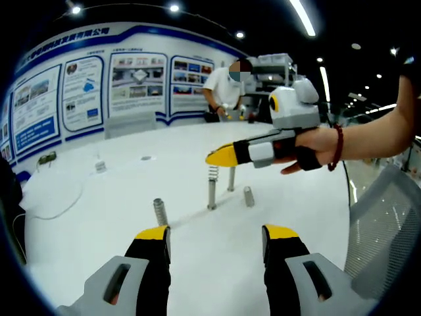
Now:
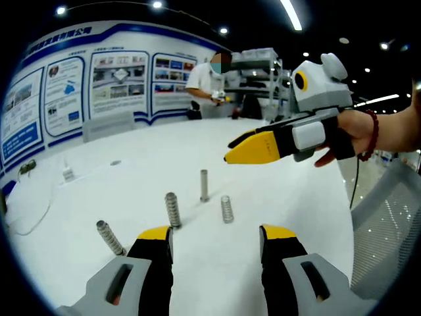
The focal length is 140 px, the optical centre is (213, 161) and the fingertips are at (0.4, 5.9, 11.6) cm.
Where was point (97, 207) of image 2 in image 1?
[128, 199]
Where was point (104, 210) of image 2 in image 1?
[134, 203]
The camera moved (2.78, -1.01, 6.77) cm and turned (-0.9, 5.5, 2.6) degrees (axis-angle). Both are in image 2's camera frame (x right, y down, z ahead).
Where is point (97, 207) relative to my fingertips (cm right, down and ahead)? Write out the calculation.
In image 1: (128, 199)
Lens distortion: too large to triangulate
Depth ≈ 18.6 cm
Right of the camera ≈ -22.0 cm
Down from the camera ≈ 8.6 cm
From the fingertips = (right, down, depth) − fingertips = (-22.0, 8.6, 18.6) − (0.4, 5.9, 11.6) = (-22.4, 2.7, 7.0) cm
Would the fingertips close on that exact spot? no
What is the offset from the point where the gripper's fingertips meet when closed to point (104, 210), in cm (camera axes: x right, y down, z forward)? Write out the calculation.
In image 1: (134, 203)
Lens distortion: too large to triangulate
Depth ≈ 18.3 cm
Right of the camera ≈ -19.6 cm
Down from the camera ≈ 8.9 cm
From the fingertips = (right, down, depth) − fingertips = (-19.6, 8.9, 18.3) − (0.4, 5.9, 11.6) = (-20.0, 3.0, 6.7) cm
Would the fingertips close on that exact spot? no
